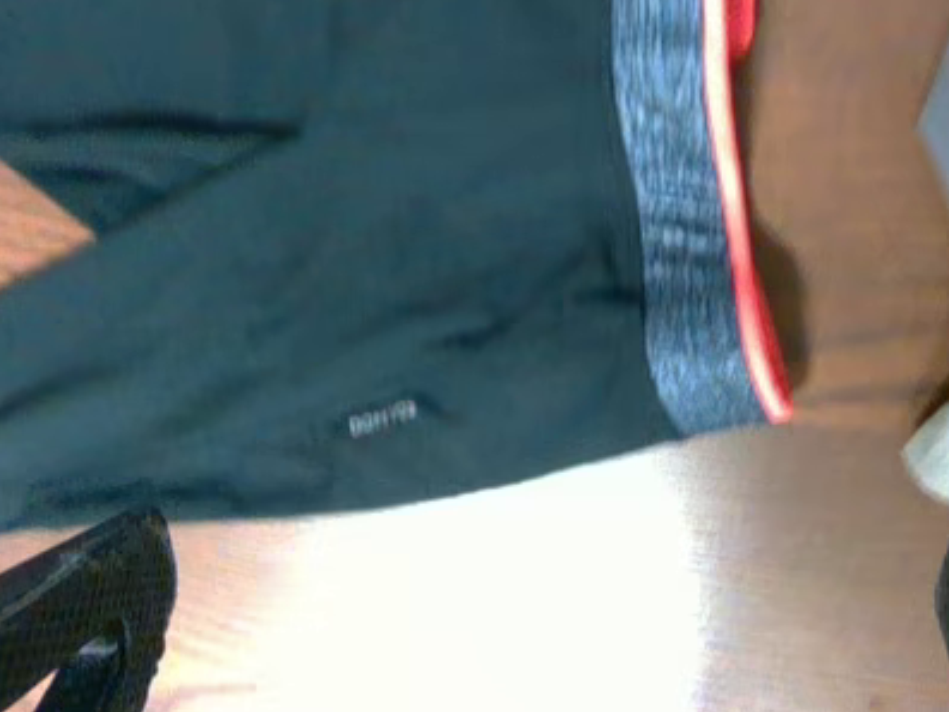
How much further along its pointing direction must the tool tip go to reach the level of the black garment near <283, 58>?
approx. 32.1 cm
to point at the black garment near <283, 58> how must the gripper move in left right and up down
left 13.6 cm, then up 1.7 cm
